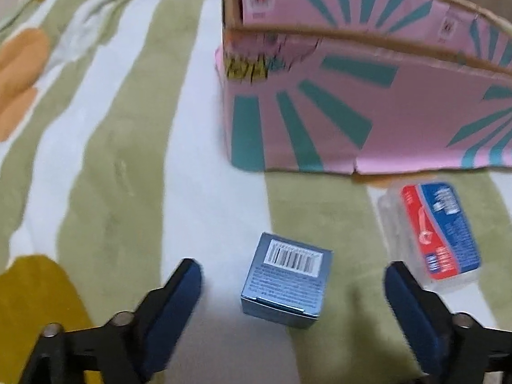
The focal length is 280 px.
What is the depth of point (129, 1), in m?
0.34
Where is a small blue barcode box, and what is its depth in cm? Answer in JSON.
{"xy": [284, 285], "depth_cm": 12.2}
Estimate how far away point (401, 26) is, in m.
0.26
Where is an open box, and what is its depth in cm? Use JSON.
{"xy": [365, 112], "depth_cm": 15.2}
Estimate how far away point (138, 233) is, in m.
0.15
